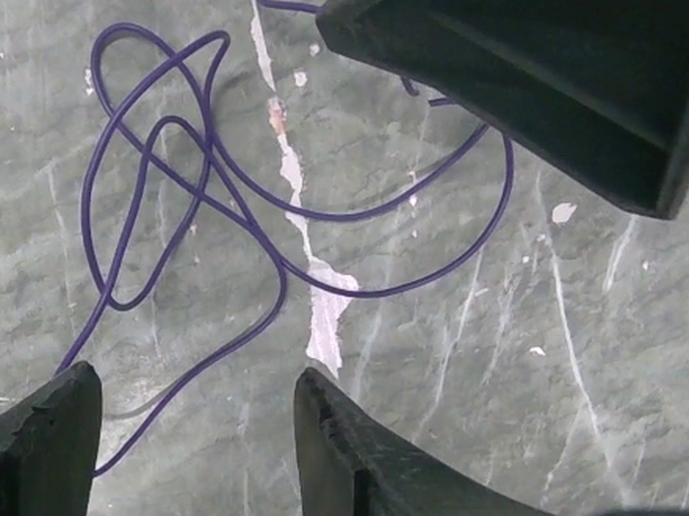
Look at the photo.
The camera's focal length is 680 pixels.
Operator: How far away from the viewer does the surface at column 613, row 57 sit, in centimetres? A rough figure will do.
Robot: The surface at column 613, row 57 sits about 11 cm away.
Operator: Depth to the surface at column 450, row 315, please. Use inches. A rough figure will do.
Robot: Looks like 9 in.
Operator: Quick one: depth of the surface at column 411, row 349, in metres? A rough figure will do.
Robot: Looks like 0.22 m.
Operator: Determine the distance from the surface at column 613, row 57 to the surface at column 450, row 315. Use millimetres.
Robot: roughly 123 mm
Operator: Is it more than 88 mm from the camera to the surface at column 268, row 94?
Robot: Yes.
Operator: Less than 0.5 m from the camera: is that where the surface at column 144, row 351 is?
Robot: Yes.
